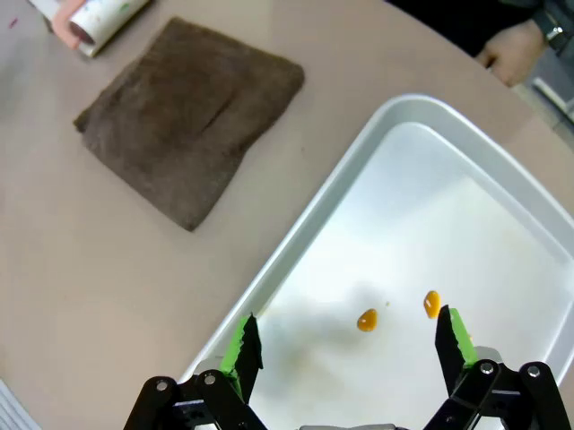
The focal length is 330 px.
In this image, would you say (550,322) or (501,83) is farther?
(501,83)

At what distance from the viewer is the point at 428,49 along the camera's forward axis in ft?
0.904

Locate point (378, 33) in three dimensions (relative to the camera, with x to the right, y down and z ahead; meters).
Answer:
(0.096, -0.191, 0.279)

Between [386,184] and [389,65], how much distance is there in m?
0.120

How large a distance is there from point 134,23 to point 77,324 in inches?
12.43

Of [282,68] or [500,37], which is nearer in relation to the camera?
[282,68]

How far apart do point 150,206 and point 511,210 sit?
31.7 cm

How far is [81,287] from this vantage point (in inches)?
9.61

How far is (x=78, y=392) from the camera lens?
0.750ft

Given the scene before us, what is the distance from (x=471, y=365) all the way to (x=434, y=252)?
176 millimetres

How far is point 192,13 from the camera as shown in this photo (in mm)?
288

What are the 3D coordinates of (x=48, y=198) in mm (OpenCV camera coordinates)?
(-224, -25, 258)

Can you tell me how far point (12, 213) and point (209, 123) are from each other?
0.232m

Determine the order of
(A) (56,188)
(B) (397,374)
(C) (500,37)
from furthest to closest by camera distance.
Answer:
(C) (500,37), (A) (56,188), (B) (397,374)

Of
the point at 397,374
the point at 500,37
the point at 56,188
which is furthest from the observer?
the point at 500,37

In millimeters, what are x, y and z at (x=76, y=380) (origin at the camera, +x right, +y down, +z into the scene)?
(-185, 140, 231)

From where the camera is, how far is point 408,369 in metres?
0.228

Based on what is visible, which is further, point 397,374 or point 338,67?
point 338,67

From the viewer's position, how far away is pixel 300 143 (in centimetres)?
26.0

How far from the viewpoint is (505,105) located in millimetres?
265

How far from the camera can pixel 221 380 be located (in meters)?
0.088

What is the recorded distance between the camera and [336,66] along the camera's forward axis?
27.2cm

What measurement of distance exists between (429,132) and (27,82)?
451 mm
